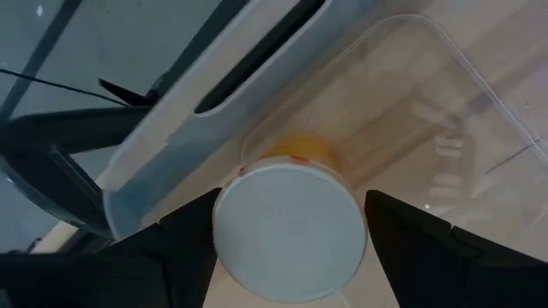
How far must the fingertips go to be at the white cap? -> 3.5 centimeters
